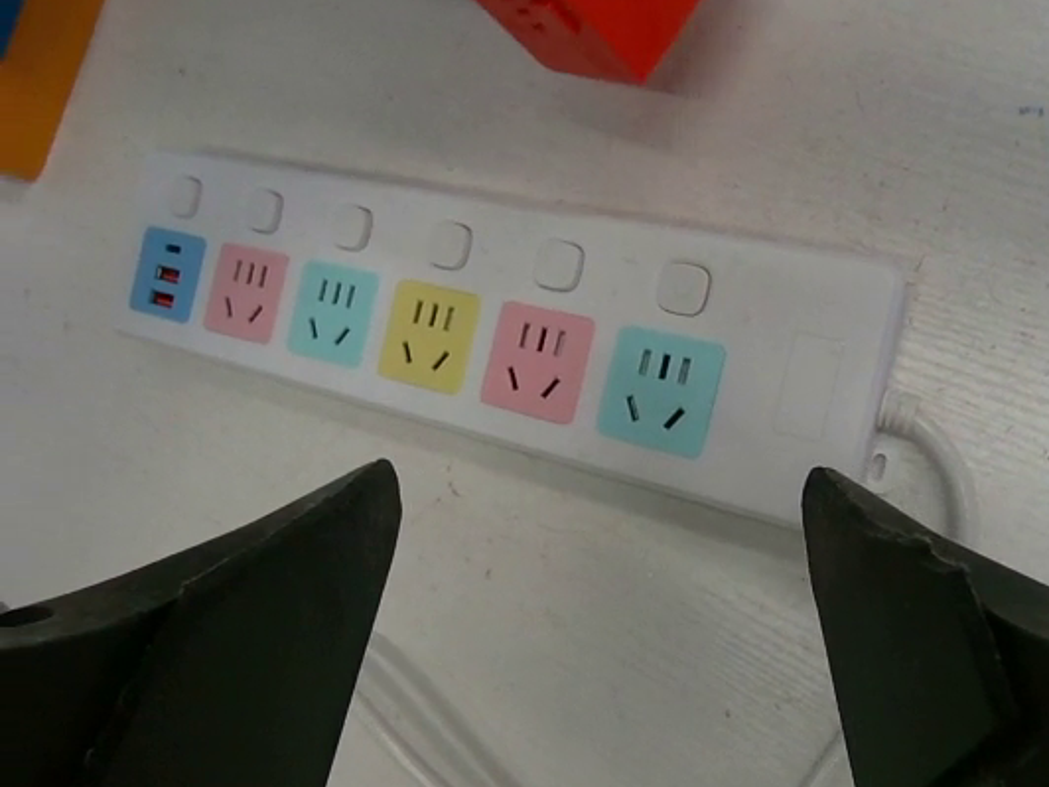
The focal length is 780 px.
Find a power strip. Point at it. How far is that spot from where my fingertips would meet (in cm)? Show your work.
Where the fingertips would meet: pixel (598, 486), depth ≈ 14.9 cm
Power strip: pixel (695, 363), depth ≈ 22.7 cm
Forward = object depth − fingertip depth = 22.7 − 14.9 = 7.8 cm
Right of the fingertips ≈ 2.5 cm
Down from the fingertips ≈ -2.7 cm
Total distance = √(forward² + right² + down²) = √(7.8² + 2.5² + (-2.7)²) = 8.6 cm
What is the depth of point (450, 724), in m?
0.279
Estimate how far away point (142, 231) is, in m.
0.308
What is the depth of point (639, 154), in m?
0.270
